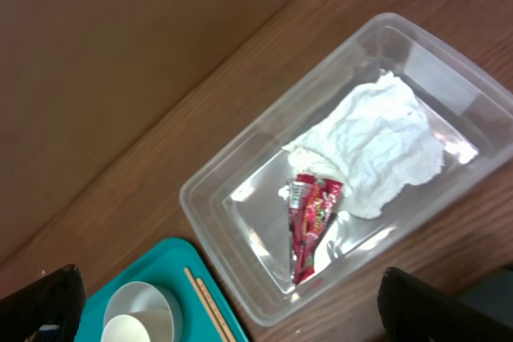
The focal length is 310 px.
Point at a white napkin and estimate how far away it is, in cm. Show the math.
Pixel: (370, 147)
Opposite edges: (335, 109), (401, 188)
Size in the image = √((401 - 335)² + (188 - 109)²) = 103 px
Physical size ≈ 12.9 cm
Depth = focal length · physical size / size in the image = 310 · 12.9 / 103 = 38.8 cm
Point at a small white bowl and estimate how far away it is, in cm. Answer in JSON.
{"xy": [141, 297], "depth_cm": 47.8}
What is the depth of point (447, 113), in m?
0.357
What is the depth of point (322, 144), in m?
0.409
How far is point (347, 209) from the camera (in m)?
0.376
